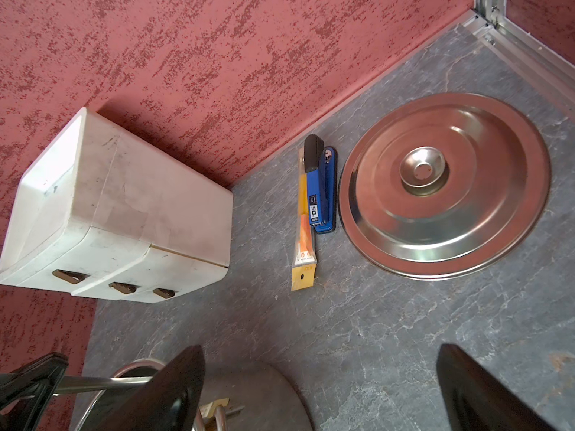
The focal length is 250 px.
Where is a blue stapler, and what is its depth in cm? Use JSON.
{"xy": [320, 156], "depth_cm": 40.7}
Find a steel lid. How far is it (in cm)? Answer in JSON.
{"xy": [444, 188], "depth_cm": 31.7}
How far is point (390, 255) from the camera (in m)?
0.335
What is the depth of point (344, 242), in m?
0.385
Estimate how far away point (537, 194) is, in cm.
27.4
